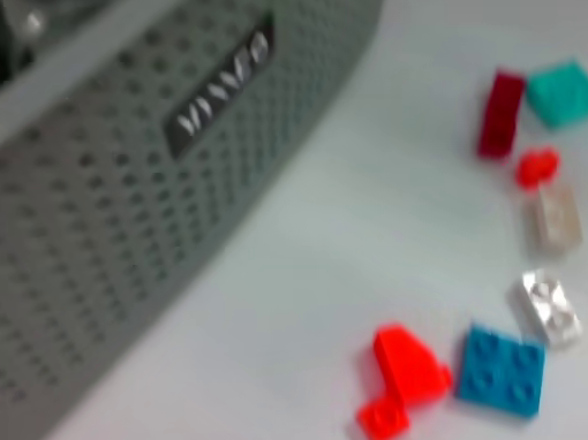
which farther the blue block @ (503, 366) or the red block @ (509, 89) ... The red block
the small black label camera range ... 21.9 cm
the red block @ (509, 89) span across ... 1.6 cm
